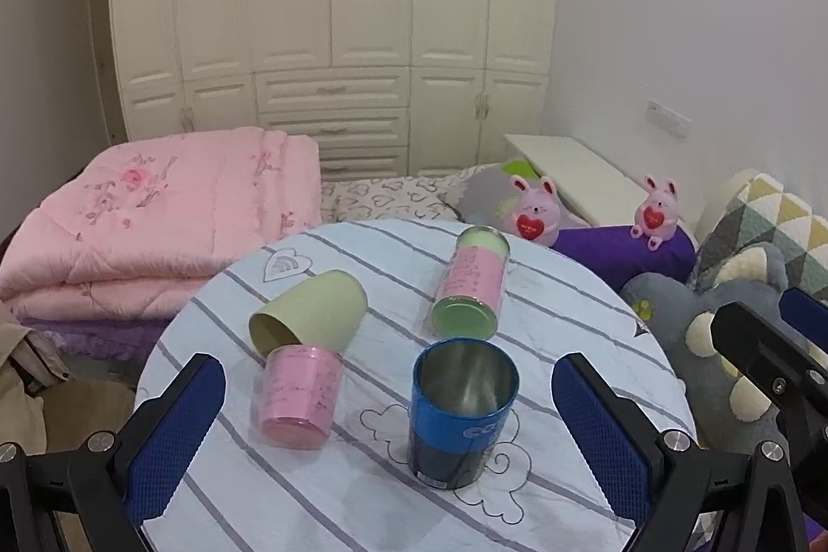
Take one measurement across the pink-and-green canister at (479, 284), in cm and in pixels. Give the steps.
Actual size ≈ 6.2 cm
Edge pixels: (443, 278), (503, 289)
Size in the image = √((503 − 443)² + (289 − 278)²) = 61 px
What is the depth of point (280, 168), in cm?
131.7
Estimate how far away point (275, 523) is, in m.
0.228
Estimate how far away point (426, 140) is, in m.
2.095
